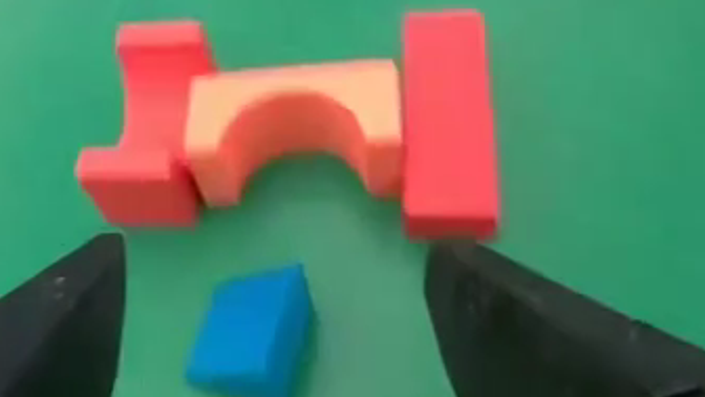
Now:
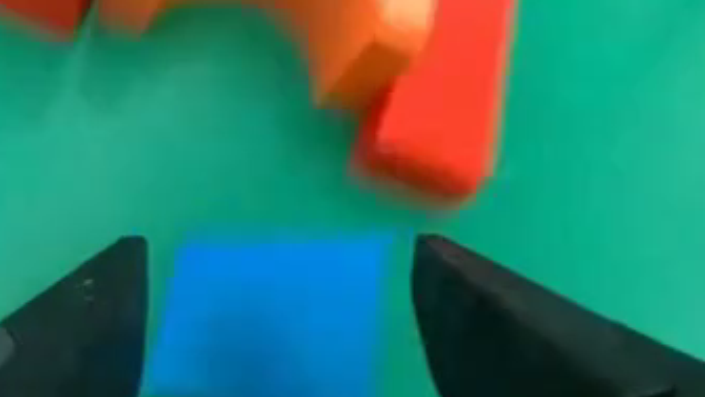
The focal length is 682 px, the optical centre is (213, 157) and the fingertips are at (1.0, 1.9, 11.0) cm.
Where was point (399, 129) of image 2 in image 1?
[418, 198]
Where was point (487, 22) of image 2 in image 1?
[462, 101]
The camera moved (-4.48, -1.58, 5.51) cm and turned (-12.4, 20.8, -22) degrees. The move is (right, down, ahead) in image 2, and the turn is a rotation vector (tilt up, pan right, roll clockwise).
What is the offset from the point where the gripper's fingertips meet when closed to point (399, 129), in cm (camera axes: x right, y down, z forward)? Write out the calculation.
Match in image 1: (418, 198)
Lens distortion: small
Corrected for the turn = (418, 198) rotated by (12.4, -20.8, 22) degrees = (169, 78)
Disparity in x = 169 − 399 = -230 px
Pixels from centre = 169 − 213 = -44 px
Depth = (focal length × move right − pixels from centre × move ahead) / disparity = (682 × (-4.48) − (-44) × 5.51) / (-230) = (-3055.36 − (-242.44)) / (-230) = -2812.92 / (-230) = 12.2 cm
Right of the camera = (x − centre x) × depth / focal length = (399 − 213) × 12.2 / 682 = 3.3 cm
Down from the camera = (y − centre y) × depth / focal length = (129 − 157) × 12.2 / 682 = -0.5 cm
From the fingertips = (right, down, depth) − fingertips = (3.3, -0.5, 12.2) − (1.0, 1.9, 11.0) = (2.3, -2.4, 1.2) cm
Would the fingertips close on that exact spot? no
